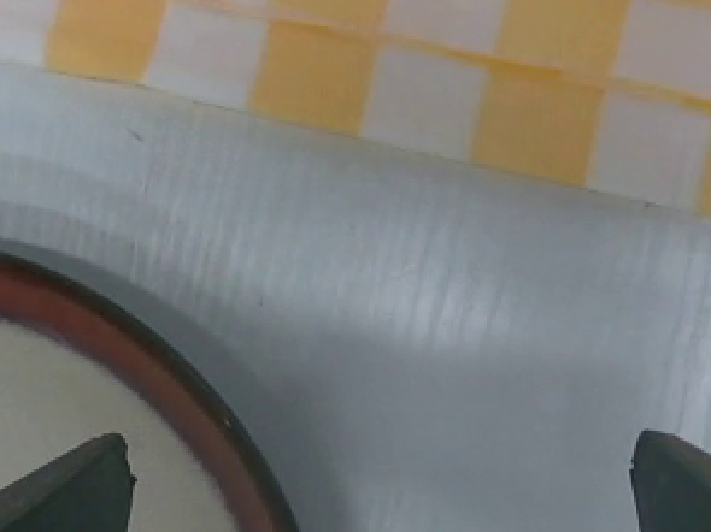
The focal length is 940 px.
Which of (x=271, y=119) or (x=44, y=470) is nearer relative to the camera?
(x=44, y=470)

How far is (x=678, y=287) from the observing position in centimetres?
20.0

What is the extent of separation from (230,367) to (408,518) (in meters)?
0.054

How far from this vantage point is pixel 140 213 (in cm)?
22.3

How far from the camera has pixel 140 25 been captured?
22.1cm

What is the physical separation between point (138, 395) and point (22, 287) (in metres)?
0.035

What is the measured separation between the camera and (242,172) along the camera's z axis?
0.719ft

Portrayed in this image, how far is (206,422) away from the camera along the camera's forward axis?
0.659 ft

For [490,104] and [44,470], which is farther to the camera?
[490,104]

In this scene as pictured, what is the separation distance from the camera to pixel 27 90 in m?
0.229

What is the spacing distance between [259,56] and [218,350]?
0.220ft

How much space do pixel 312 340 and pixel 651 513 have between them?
0.095m

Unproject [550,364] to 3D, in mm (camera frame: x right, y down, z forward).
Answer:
(43, 22, 205)

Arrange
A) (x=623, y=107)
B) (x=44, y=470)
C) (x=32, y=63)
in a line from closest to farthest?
(x=44, y=470), (x=623, y=107), (x=32, y=63)

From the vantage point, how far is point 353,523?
0.211 m

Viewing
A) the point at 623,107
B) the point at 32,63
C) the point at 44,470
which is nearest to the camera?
the point at 44,470

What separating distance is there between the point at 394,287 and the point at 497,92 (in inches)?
1.89

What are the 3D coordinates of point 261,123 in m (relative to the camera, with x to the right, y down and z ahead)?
(-0.021, -0.032, 0.219)

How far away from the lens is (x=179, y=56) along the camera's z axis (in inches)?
8.61

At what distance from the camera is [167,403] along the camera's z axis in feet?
0.679

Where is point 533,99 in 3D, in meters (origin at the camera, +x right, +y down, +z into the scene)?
(0.038, -0.035, 0.204)

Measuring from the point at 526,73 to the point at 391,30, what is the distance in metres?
0.031
